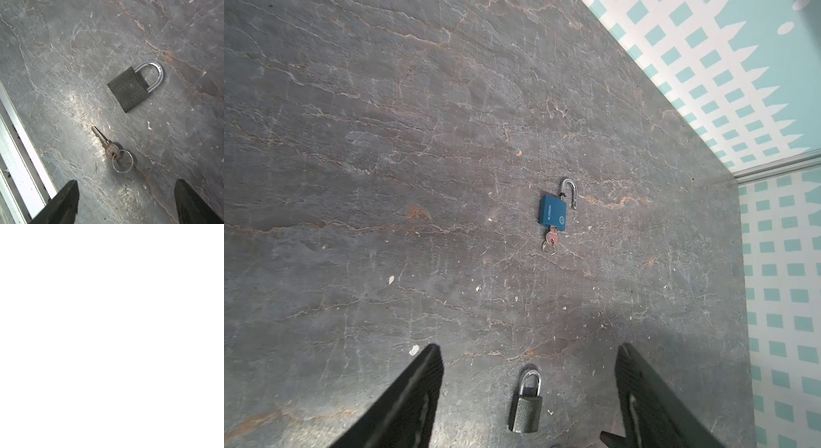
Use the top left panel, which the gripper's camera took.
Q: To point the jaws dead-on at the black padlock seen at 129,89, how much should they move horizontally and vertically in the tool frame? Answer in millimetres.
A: right 4 millimetres / up 47 millimetres
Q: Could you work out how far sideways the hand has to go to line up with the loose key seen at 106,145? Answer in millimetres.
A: left 19 millimetres
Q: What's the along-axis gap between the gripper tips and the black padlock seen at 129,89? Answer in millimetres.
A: roughly 61 millimetres
